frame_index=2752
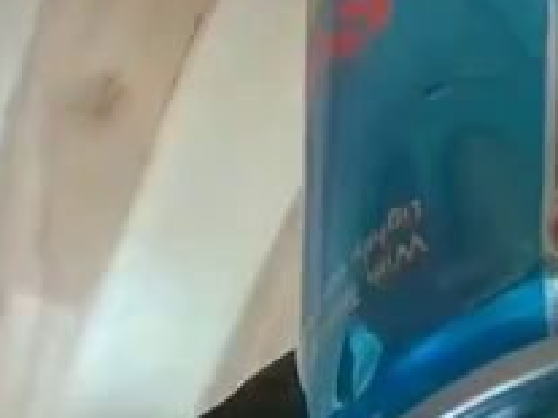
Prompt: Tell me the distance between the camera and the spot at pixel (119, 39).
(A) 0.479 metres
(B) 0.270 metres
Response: (B) 0.270 metres

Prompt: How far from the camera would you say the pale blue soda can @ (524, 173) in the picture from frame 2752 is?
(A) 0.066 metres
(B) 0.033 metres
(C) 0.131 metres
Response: (A) 0.066 metres

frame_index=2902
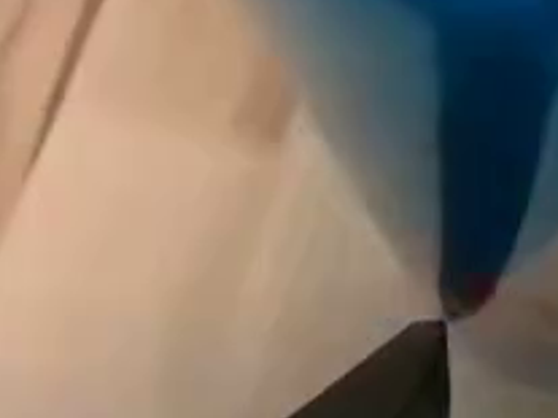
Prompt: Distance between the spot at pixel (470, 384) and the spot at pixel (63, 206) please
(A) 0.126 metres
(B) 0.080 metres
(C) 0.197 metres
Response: (B) 0.080 metres

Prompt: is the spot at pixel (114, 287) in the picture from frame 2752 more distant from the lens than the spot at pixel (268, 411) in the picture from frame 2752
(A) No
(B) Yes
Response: (B) Yes

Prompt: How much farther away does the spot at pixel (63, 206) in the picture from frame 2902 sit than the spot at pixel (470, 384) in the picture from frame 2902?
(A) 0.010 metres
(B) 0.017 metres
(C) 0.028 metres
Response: (C) 0.028 metres

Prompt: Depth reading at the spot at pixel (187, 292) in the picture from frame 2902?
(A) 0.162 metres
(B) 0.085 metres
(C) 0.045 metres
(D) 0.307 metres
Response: (A) 0.162 metres

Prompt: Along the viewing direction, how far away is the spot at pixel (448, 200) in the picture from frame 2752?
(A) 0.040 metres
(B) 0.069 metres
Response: (B) 0.069 metres

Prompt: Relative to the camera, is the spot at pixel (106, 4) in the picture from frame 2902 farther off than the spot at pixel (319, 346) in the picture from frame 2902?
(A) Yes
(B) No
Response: (A) Yes

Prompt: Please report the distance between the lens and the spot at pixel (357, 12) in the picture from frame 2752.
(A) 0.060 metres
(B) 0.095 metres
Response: (B) 0.095 metres

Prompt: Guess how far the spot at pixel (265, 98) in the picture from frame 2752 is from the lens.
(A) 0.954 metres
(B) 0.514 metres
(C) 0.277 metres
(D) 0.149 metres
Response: (C) 0.277 metres

